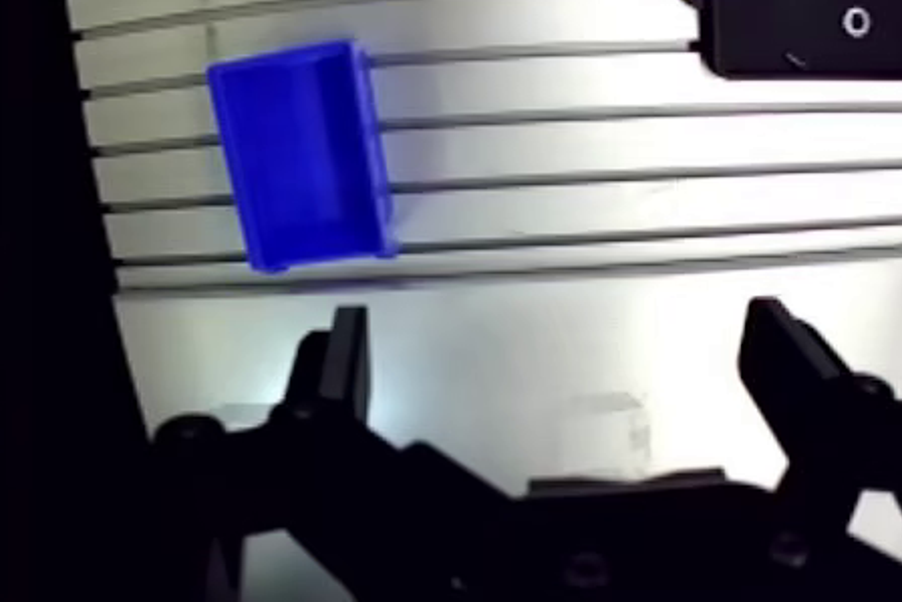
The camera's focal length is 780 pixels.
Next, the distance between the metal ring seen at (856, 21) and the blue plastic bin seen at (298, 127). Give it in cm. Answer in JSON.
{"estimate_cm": 45.1}
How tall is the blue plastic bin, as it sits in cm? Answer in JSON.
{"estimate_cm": 7.4}
